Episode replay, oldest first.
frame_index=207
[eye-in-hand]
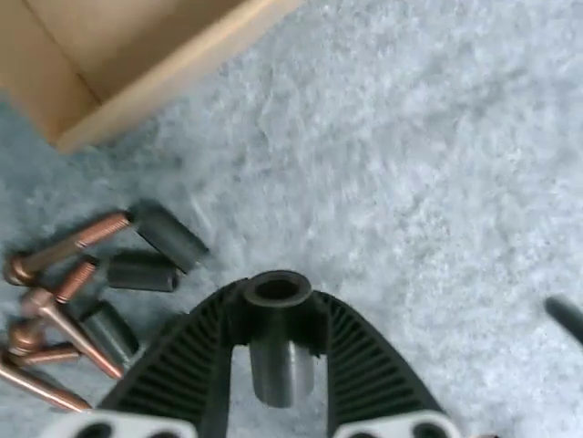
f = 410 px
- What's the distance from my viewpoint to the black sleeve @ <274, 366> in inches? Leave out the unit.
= 4.6
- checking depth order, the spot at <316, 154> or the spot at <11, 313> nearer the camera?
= spot at <316, 154>
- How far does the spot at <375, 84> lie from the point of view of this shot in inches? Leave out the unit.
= 7.4
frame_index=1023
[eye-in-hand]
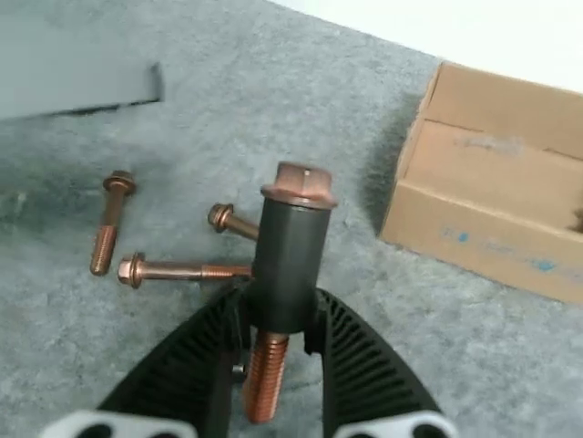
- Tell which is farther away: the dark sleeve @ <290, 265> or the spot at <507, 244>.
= spot at <507, 244>
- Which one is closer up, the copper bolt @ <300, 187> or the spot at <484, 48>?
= copper bolt @ <300, 187>
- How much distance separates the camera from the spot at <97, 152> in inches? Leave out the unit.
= 12.7
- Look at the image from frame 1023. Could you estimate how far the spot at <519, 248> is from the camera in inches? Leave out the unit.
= 9.0
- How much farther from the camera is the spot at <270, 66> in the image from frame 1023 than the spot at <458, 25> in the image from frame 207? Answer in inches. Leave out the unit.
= 10.4
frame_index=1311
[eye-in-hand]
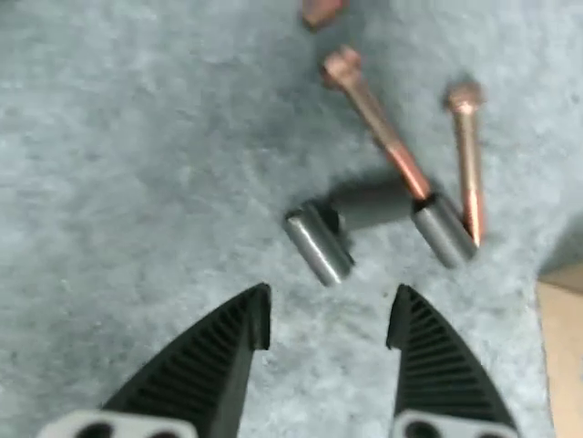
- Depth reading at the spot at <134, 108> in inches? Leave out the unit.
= 6.2
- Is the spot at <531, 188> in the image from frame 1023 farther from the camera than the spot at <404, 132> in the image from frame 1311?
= yes
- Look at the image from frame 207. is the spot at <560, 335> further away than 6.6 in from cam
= yes
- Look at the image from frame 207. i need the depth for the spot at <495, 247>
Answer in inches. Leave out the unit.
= 8.4
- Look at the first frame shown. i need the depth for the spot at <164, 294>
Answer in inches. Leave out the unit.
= 9.2
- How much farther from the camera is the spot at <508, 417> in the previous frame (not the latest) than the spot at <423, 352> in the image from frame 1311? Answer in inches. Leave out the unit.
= 4.0
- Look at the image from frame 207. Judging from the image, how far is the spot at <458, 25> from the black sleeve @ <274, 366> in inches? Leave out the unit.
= 6.2
